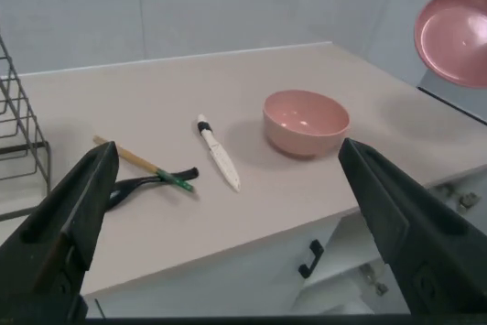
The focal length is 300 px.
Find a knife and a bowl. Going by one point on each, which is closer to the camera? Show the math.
Knife: pixel (223, 167), depth ≈ 49.4 cm
Bowl: pixel (304, 121), depth ≈ 58.1 cm
Compare the depths: 49.4 < 58.1
Answer: knife
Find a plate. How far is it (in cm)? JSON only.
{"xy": [461, 37], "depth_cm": 48.3}
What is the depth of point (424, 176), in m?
0.53
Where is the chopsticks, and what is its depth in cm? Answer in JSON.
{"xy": [136, 160], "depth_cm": 48.3}
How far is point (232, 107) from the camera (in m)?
0.66
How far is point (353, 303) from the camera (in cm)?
103.3
